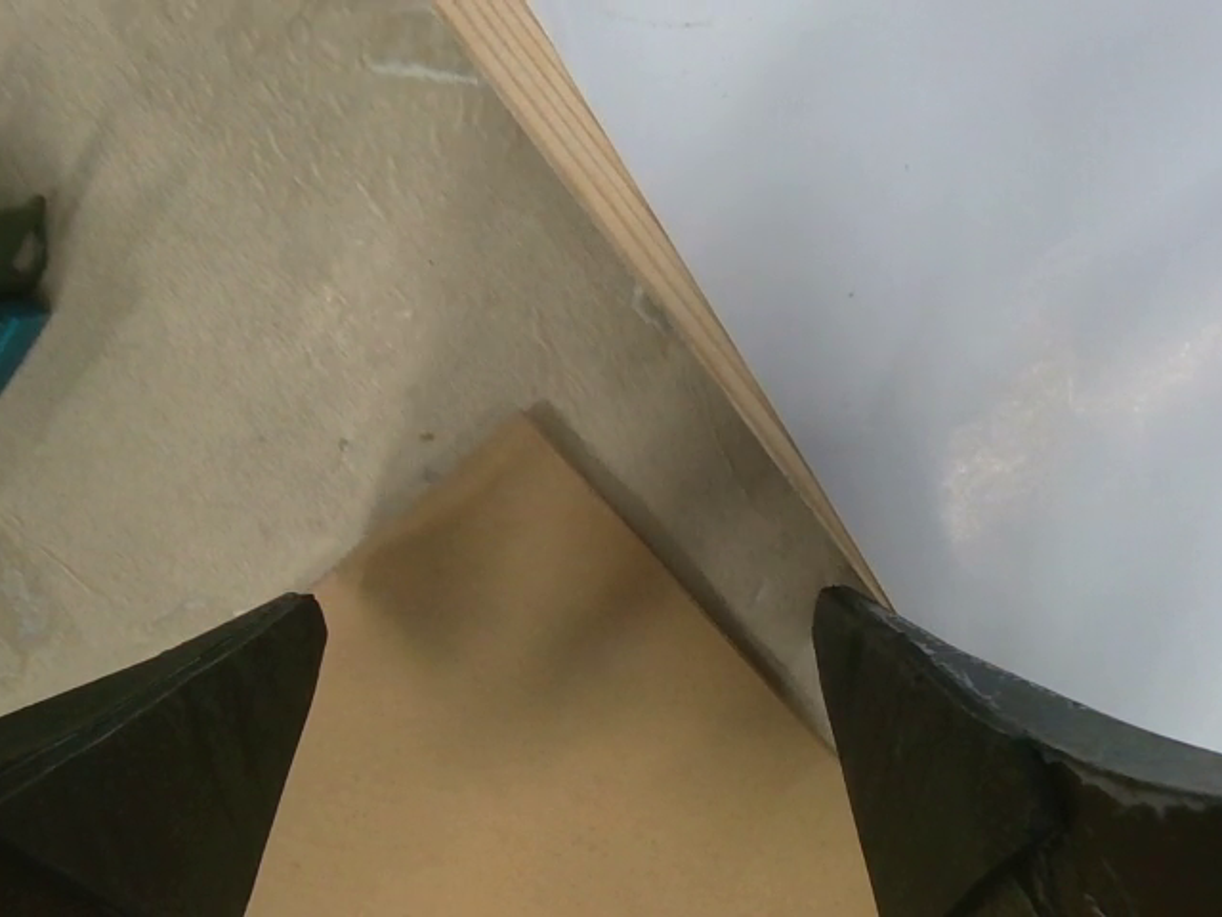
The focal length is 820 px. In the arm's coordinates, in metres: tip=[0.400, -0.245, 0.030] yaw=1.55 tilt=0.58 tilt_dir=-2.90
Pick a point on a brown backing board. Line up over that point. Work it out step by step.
Brown backing board: at (556, 763)
Spot straight below the gripper: (579, 583)
Gap right in the image: about -0.005 m
Gap up in the image: about -0.042 m
Image right, in the arm's axes = (cos(yaw), sin(yaw)) = (cos(1.55), sin(1.55)) = (0.021, 1.000)
Image up, in the arm's axes = (-sin(yaw), cos(yaw)) = (-1.000, 0.021)
Move = gap right * image right + gap up * image up = -0.005 * (0.021, 1.000) + (-0.042) * (-1.000, 0.021) = (0.042, -0.006) m
New position = tip + move = (0.400, -0.245) + (0.042, -0.006) = (0.442, -0.251) m
Length of the move = sqrt(0.042^2 + (-0.006)^2) = 0.042 m
Lined up to begin with (within 0.02 m)? 0.042 >= 0.02, so no
